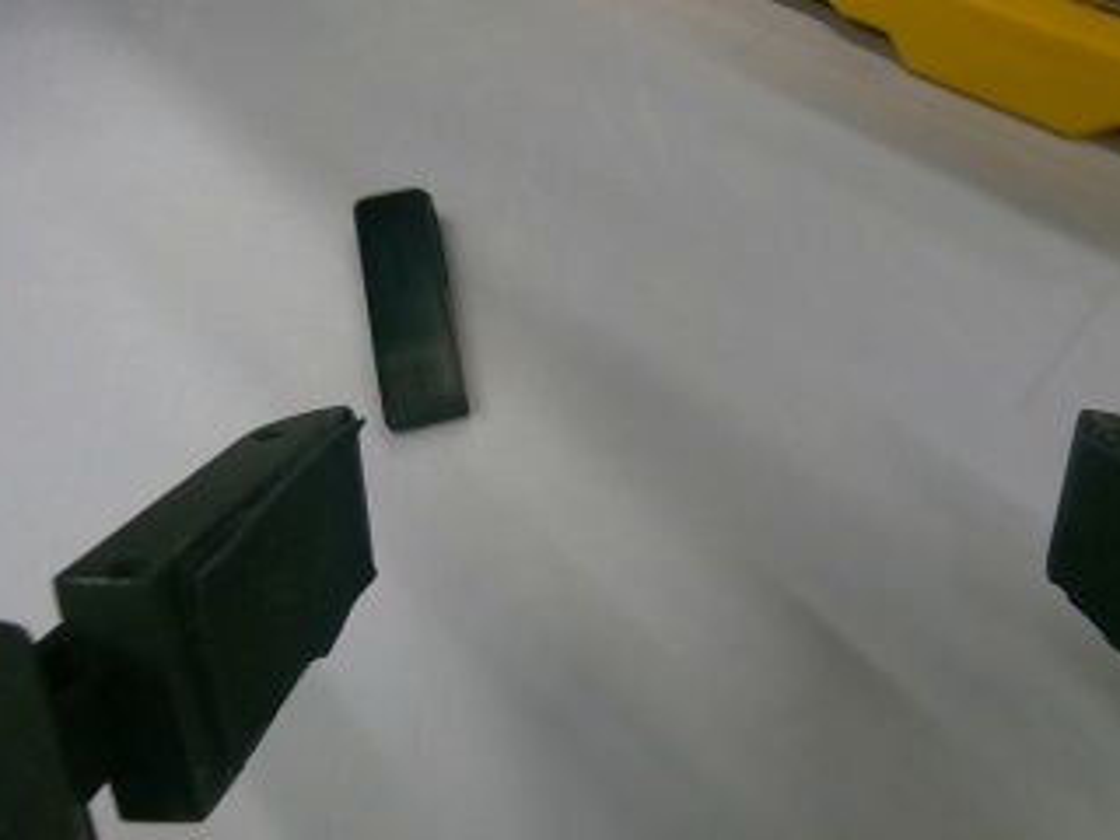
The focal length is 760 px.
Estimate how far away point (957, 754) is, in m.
0.114
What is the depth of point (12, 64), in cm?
22.2
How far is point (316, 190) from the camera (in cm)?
18.9
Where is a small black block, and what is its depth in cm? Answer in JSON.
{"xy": [411, 306], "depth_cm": 15.6}
